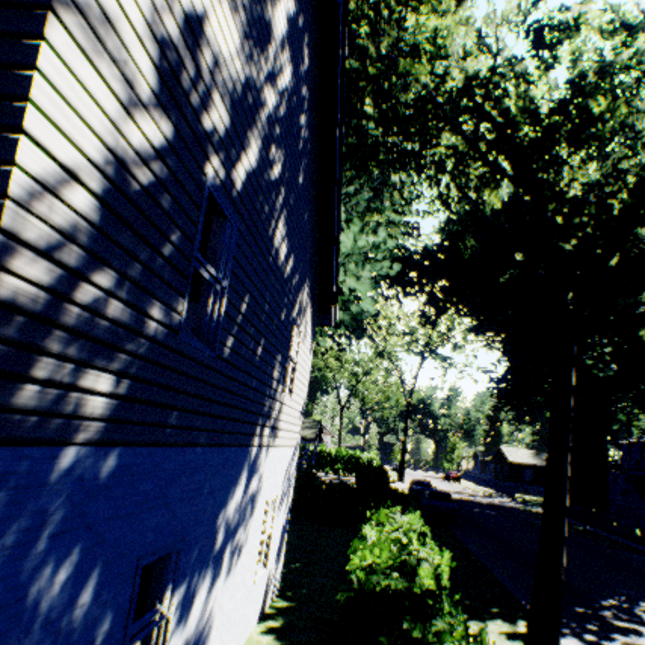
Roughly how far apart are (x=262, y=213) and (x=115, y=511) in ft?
14.3

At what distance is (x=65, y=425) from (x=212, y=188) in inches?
110

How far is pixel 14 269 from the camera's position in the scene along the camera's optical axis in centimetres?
250

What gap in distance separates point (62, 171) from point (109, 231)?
1.71ft

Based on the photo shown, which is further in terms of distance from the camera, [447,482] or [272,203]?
[447,482]

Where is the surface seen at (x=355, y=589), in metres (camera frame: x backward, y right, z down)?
(-5.43, 0.40, 3.23)

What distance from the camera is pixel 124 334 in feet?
11.6

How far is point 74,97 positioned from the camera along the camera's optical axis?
2897 mm

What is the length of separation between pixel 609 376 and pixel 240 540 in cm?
3948

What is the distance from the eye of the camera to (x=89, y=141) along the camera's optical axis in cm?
304

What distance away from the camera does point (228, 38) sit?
200 inches

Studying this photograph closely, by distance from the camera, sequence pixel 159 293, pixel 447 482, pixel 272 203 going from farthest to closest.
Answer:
pixel 447 482 > pixel 272 203 > pixel 159 293

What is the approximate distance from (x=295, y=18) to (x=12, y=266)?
258 inches

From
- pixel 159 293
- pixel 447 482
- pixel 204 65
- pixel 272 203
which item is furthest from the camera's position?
pixel 447 482

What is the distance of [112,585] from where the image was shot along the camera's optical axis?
3550 millimetres

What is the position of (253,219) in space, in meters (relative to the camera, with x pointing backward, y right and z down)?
(-6.37, -0.87, -1.24)

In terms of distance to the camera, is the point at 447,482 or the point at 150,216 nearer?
the point at 150,216

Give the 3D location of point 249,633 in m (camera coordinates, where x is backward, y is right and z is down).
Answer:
(-8.41, -1.36, 5.84)

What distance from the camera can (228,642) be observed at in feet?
23.0

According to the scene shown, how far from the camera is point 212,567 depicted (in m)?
5.89

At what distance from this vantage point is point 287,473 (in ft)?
35.0

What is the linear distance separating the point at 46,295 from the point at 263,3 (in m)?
4.86
